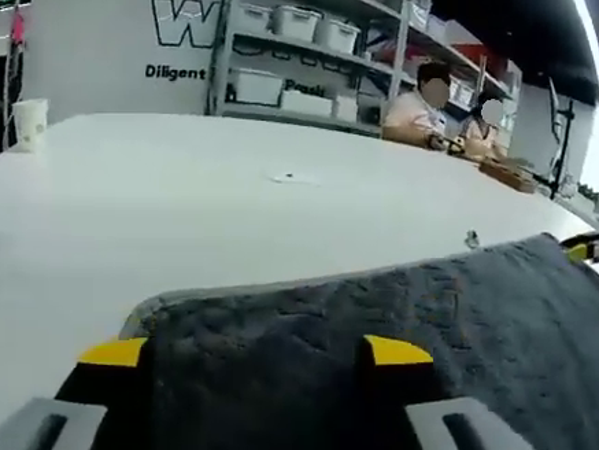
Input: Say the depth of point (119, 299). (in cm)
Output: About 13.4 cm.
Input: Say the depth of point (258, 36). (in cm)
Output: About 173.2 cm.
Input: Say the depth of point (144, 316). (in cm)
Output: About 12.9 cm.
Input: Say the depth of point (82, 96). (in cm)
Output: About 173.3 cm.
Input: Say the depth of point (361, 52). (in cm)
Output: About 270.0 cm.
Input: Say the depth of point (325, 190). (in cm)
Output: About 40.4 cm.
